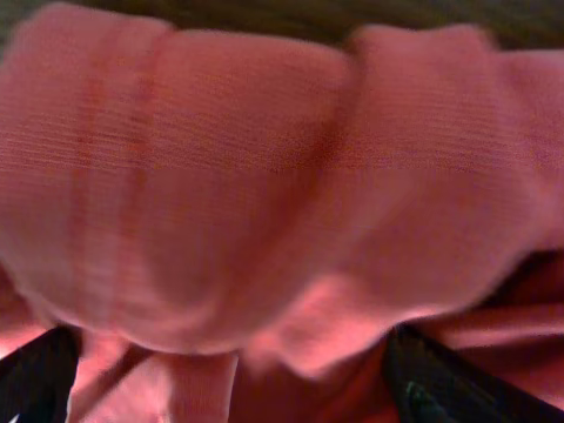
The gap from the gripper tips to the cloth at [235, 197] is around 5.0 centimeters.
